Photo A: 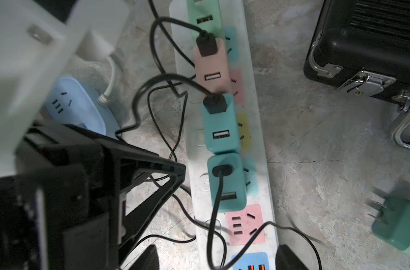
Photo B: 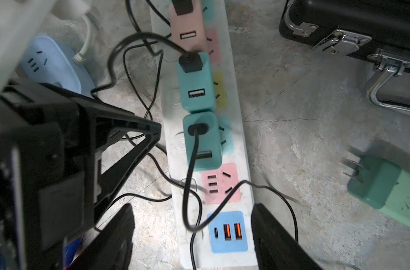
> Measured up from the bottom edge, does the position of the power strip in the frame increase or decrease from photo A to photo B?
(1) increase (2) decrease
1
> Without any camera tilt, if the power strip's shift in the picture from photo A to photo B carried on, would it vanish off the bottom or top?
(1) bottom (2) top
2
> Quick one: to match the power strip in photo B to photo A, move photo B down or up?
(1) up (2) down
2
